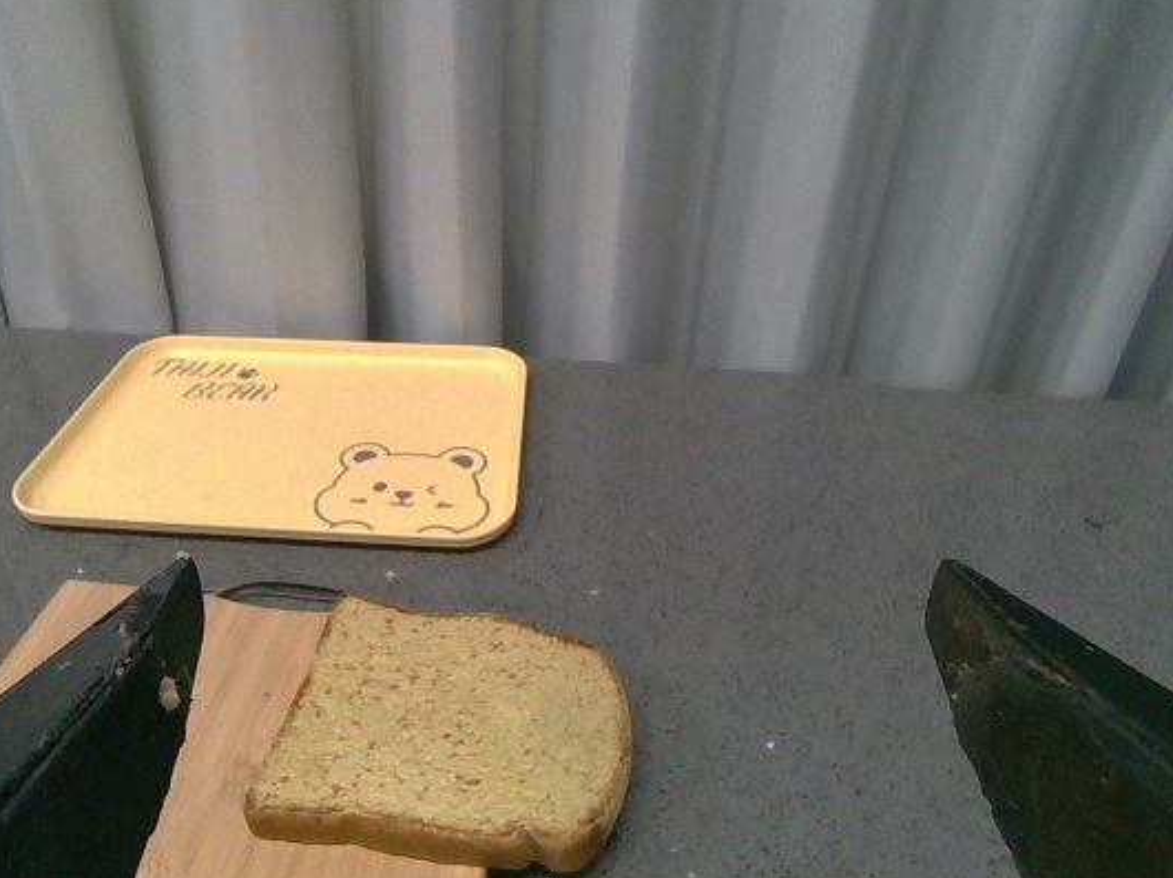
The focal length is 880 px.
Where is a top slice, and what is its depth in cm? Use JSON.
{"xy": [445, 737], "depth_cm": 36.6}
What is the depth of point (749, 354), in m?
0.711
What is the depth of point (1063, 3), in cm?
54.0
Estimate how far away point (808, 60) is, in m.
0.589
